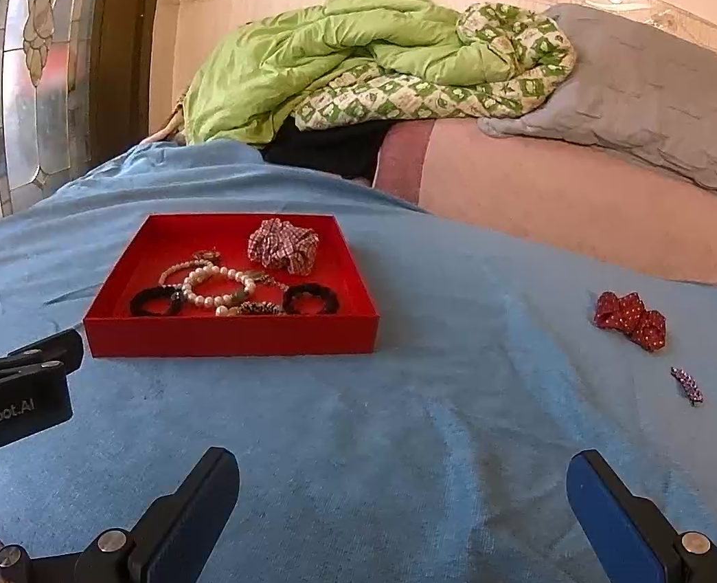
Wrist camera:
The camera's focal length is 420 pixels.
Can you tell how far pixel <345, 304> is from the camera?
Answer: 16.1 inches.
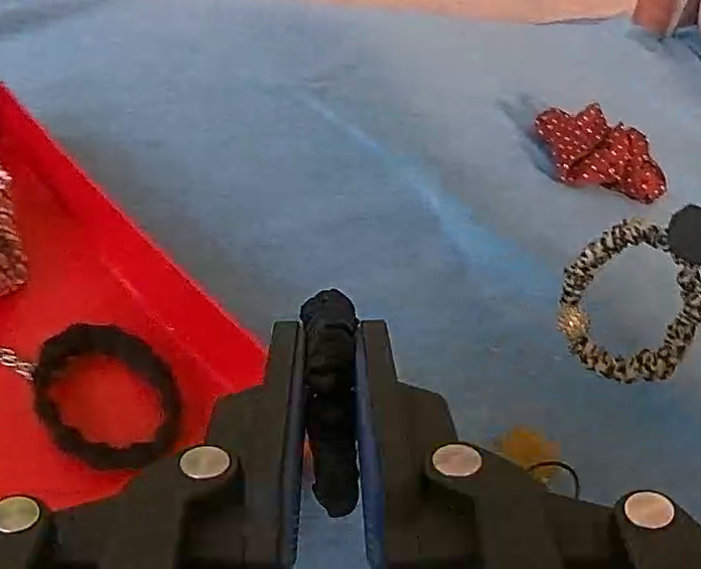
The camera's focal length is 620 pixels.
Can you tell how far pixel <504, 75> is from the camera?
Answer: 19.6 inches.
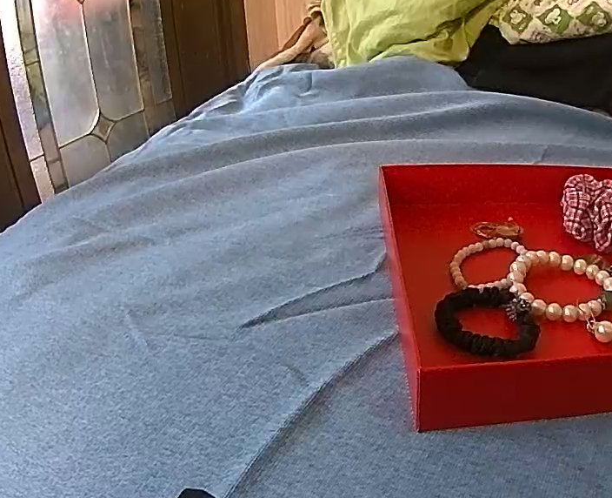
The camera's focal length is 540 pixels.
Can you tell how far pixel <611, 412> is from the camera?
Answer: 8.2 inches.
